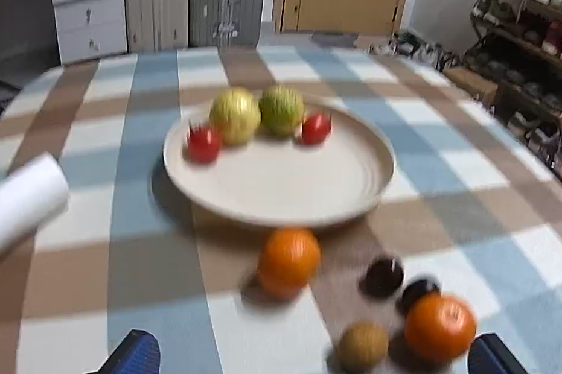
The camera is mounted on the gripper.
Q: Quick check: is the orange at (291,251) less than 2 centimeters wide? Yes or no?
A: no
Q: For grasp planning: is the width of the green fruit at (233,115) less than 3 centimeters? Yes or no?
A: no
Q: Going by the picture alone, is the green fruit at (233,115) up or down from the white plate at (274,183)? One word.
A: up
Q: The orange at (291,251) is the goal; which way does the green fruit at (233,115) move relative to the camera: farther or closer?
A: closer
